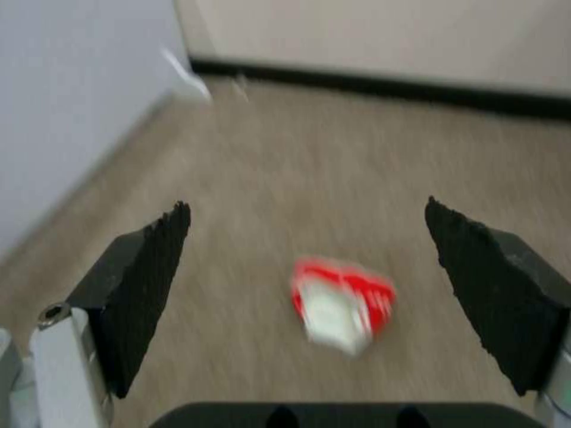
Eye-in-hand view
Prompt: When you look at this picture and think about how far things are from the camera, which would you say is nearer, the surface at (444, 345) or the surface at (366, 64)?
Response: surface at (444, 345)

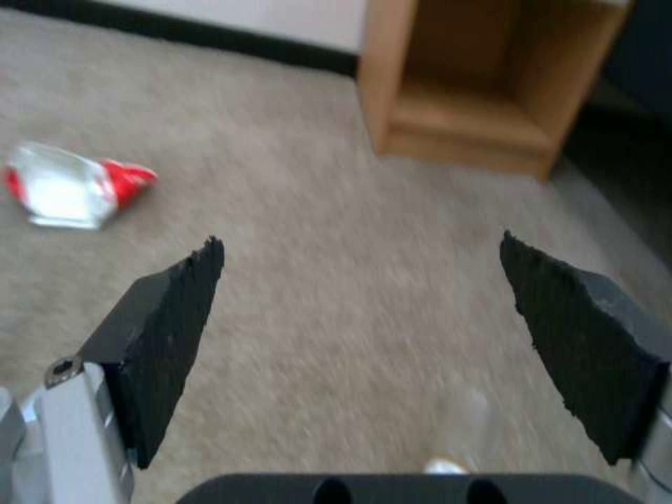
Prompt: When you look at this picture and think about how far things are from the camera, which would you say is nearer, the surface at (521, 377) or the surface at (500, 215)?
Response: surface at (521, 377)

